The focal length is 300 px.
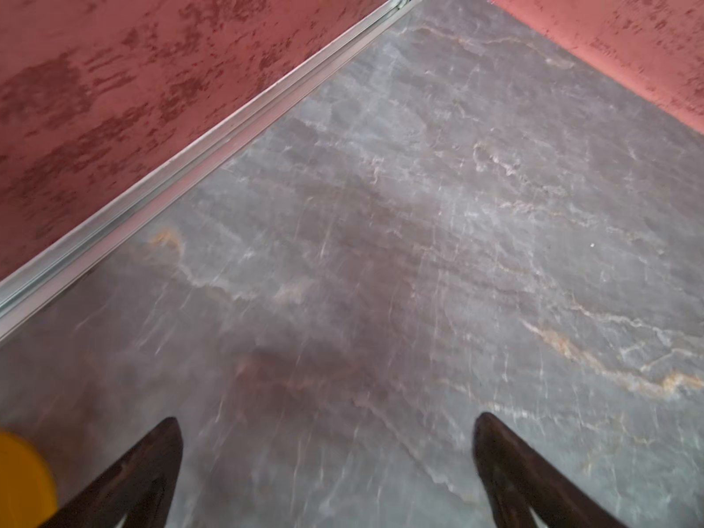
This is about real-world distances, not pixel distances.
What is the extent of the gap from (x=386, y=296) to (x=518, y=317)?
8.6cm

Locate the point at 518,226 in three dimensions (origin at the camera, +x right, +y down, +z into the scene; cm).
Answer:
(11.8, -2.5, 22.3)

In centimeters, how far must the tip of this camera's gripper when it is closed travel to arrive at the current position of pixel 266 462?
6.1

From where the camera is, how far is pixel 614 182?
0.266 metres

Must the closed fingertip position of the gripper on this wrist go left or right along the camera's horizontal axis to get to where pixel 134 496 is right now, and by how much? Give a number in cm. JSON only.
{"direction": "left", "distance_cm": 4.6}

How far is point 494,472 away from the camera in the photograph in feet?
0.289

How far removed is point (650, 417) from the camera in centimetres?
19.0

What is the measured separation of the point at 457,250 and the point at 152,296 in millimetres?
185

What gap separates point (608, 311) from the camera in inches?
8.36

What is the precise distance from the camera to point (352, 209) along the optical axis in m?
0.196

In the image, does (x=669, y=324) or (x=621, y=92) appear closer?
(x=669, y=324)

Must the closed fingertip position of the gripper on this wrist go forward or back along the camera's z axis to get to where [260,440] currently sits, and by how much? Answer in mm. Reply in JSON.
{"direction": "forward", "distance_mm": 41}

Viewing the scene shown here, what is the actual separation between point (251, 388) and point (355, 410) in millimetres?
53

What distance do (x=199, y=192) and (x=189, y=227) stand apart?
2.4 cm

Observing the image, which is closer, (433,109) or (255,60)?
(255,60)

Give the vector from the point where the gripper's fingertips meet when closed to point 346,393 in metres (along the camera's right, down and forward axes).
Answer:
(0.004, 0.013, 0.058)

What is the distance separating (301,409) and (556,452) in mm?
139

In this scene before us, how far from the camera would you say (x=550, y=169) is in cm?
25.5

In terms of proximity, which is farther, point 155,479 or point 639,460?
point 639,460

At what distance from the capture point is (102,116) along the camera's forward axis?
0.529ft

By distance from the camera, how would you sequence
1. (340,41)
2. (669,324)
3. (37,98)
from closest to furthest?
(37,98)
(669,324)
(340,41)

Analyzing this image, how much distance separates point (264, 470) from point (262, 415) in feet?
0.070

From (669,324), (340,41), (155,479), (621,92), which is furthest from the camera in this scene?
(621,92)

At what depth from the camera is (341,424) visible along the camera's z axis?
0.147 m

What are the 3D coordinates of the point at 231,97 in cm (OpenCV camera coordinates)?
(-9.8, -12.6, 23.0)

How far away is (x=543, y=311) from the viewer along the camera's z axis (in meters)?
0.200

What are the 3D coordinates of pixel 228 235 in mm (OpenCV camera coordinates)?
(-74, -16, 169)
